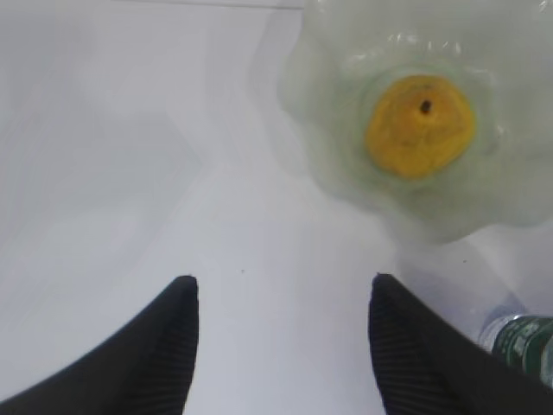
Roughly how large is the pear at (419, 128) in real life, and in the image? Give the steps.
Real span ≈ 6.6 cm
Opposite edges: (386, 89), (448, 163)
Span in pixels = √((448 - 386)² + (163 - 89)²) = 97 px
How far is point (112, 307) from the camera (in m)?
0.308
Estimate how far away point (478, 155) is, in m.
0.332
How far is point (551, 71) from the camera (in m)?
0.309
